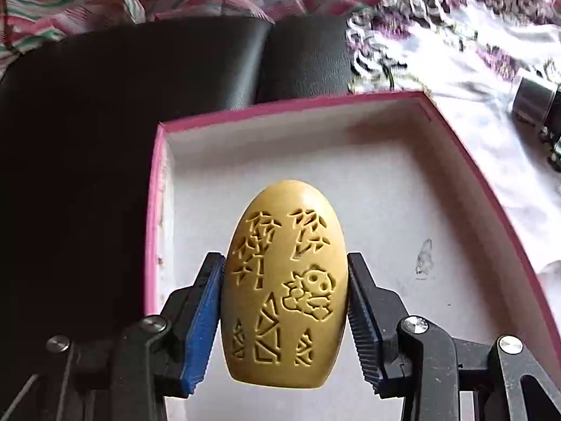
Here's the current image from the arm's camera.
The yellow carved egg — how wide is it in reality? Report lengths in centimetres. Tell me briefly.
Best guess: 3.9 centimeters.
